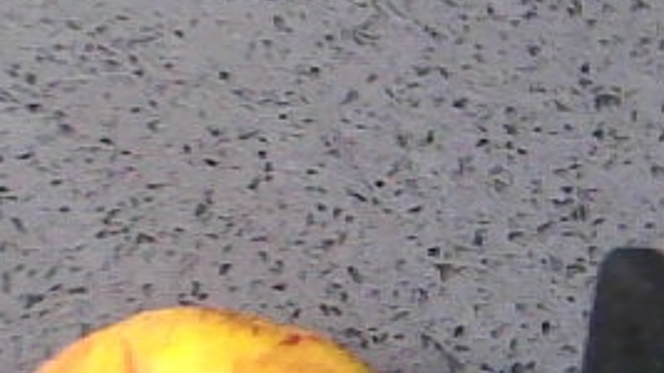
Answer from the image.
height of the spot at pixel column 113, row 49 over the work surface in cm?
0.0
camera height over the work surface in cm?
22.6
